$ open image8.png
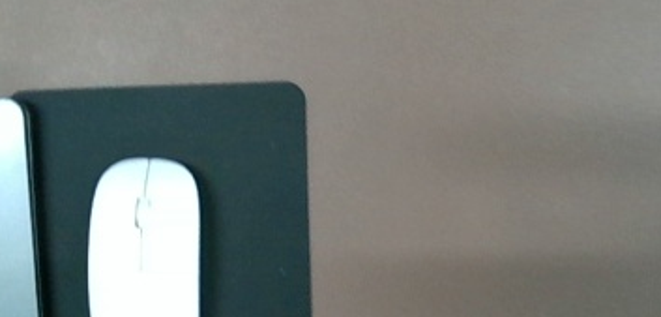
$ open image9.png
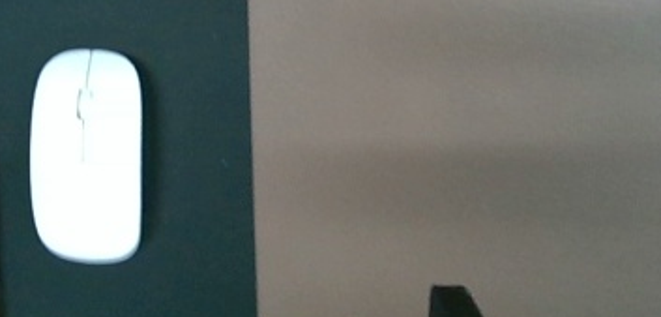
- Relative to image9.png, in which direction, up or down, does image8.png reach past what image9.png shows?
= up
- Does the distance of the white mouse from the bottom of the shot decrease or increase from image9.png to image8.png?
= decrease
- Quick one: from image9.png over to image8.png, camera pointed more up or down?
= up
